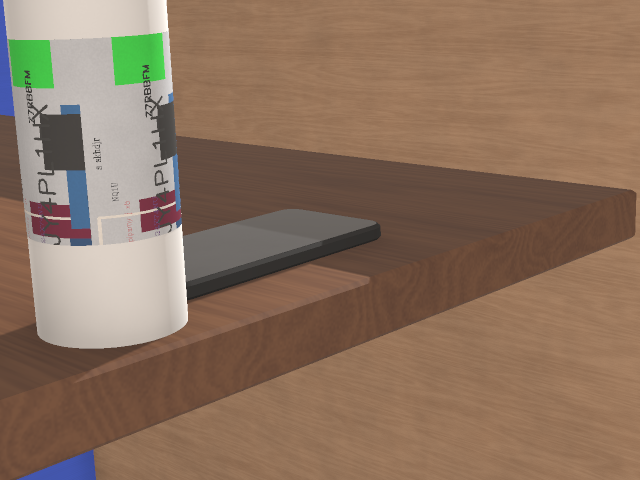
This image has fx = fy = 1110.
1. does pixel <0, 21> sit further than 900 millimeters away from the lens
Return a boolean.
True
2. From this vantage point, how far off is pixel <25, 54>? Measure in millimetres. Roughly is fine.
398
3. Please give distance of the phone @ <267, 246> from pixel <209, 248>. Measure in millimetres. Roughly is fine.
28
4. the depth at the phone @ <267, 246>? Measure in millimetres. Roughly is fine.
528
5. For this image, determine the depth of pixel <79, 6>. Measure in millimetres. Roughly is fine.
388
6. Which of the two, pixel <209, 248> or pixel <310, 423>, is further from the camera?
pixel <310, 423>
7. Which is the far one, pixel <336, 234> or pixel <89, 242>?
pixel <336, 234>
